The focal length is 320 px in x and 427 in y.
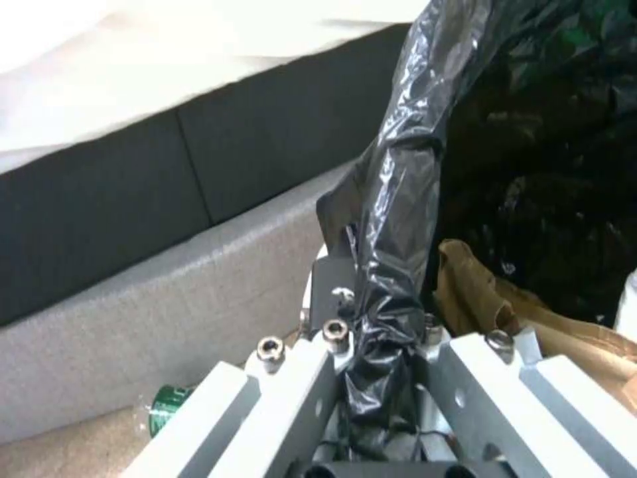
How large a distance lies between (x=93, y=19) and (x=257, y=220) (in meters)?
0.239

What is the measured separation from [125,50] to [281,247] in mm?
251

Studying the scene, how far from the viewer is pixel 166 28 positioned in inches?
11.26

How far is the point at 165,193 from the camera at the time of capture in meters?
0.392

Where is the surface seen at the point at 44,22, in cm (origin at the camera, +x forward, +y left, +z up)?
(24.4, 20.3, 12.4)

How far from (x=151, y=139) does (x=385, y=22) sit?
292 millimetres

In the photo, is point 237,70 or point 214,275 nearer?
point 237,70

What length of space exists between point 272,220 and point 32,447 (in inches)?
17.31

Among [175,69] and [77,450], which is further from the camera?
[77,450]

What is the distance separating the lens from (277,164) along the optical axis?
0.435 metres

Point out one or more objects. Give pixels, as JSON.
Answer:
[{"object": "black liner", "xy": [391, 220]}, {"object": "brown cardboard scrap", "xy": [474, 299]}]

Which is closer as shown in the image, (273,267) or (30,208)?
(30,208)

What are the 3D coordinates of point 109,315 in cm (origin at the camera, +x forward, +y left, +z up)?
(41.4, 26.3, -7.1)

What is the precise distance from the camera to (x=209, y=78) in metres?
0.334

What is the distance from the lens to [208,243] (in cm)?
43.0

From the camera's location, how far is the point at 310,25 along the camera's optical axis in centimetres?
34.9

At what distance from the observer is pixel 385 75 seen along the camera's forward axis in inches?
17.27

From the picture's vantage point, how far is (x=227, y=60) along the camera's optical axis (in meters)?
0.330
